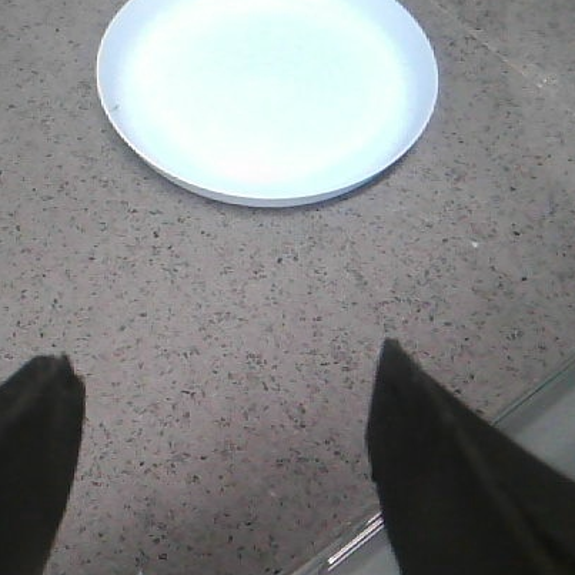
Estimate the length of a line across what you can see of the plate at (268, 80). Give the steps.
Actual size ≈ 18.1 cm
Opposite edges: (97, 81), (437, 81)
Size in pixels = 437 - 97 = 340 px
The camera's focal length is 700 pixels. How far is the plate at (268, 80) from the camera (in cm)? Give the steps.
Distance from the camera = focal length · actual size / size in pixels = 700 · 18.1 / 340 = 37.3 cm
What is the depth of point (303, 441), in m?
0.29
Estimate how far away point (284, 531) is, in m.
0.27
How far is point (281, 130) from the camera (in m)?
0.37
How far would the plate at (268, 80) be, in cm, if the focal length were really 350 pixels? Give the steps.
Distance from the camera = focal length · actual size / size in pixels = 350 · 18.1 / 340 = 18.6 cm
